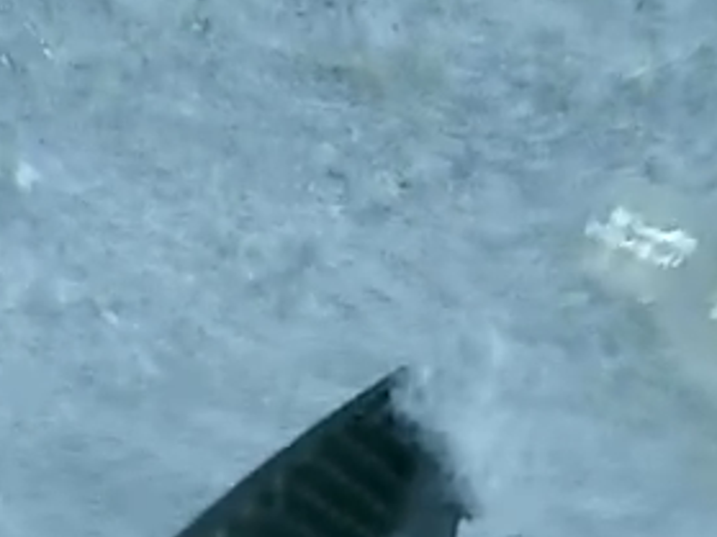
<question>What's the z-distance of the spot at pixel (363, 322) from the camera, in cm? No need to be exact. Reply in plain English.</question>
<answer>The spot at pixel (363, 322) appears at a camera distance of 23cm.</answer>
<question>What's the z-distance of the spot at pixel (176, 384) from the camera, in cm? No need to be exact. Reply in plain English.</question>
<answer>The spot at pixel (176, 384) appears at a camera distance of 24cm.</answer>
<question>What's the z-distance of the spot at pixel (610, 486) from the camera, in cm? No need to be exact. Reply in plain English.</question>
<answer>The spot at pixel (610, 486) appears at a camera distance of 23cm.</answer>
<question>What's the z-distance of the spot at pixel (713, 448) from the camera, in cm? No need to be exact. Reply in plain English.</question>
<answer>The spot at pixel (713, 448) appears at a camera distance of 22cm.</answer>
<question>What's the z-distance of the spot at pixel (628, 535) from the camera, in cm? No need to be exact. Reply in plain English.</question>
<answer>The spot at pixel (628, 535) appears at a camera distance of 23cm.</answer>
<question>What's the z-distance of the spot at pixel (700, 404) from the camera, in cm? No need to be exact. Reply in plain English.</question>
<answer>The spot at pixel (700, 404) appears at a camera distance of 22cm.</answer>
